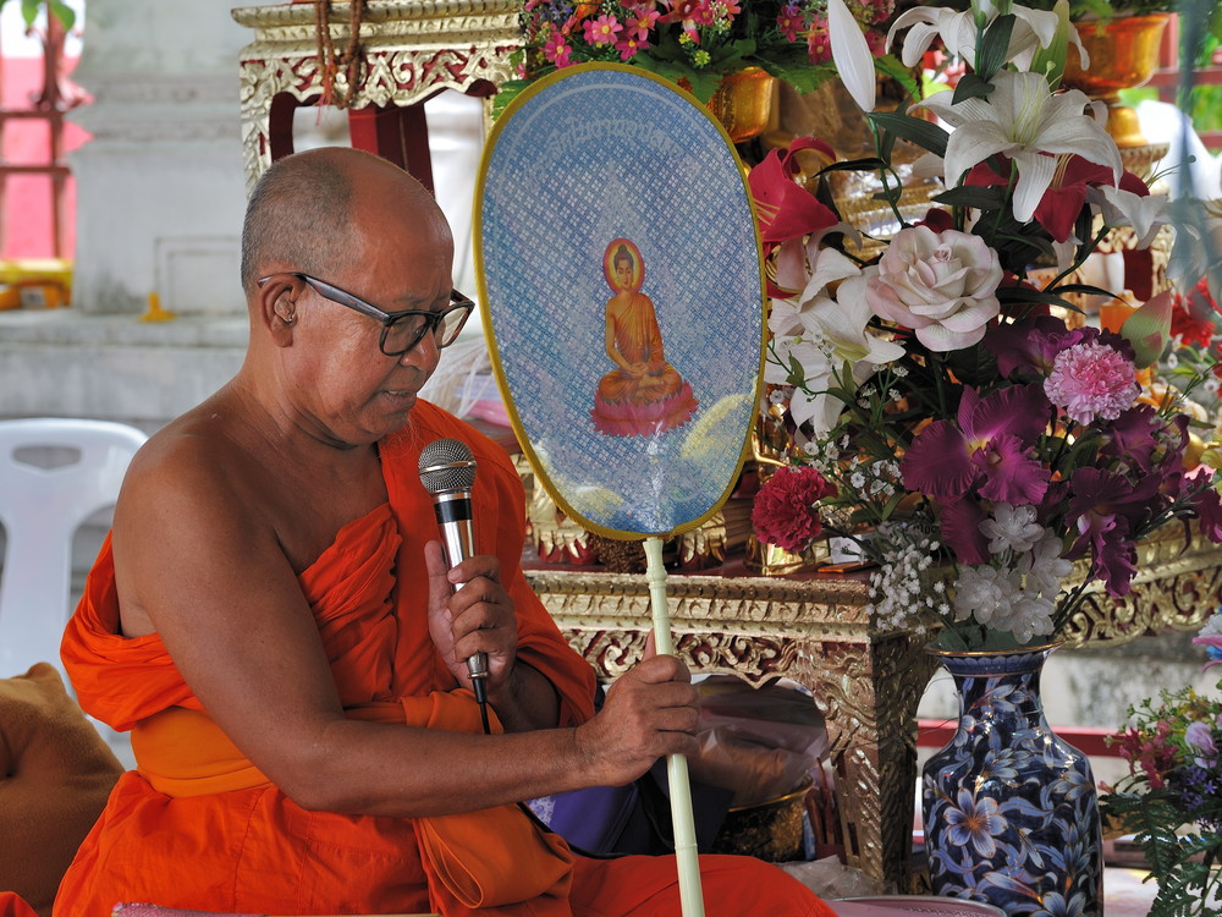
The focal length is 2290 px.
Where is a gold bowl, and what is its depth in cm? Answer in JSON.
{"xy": [1117, 66], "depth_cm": 271.7}
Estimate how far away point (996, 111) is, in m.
1.923
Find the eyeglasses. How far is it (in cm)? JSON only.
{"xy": [398, 322], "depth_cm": 177.9}
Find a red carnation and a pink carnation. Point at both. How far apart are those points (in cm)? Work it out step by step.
Red carnation: pixel (791, 508), depth ≈ 201.9 cm
Pink carnation: pixel (1091, 382), depth ≈ 189.7 cm
Offset across the image ≈ 26.2 cm
Depth offset = 201.9 - 189.7 = 12.2 cm
Distance = sqrt(offset across the image^2 + depth offset^2) = sqrt(26.2^2 + 12.2^2) = 28.9 cm
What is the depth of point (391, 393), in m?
1.824
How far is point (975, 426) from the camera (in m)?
1.961
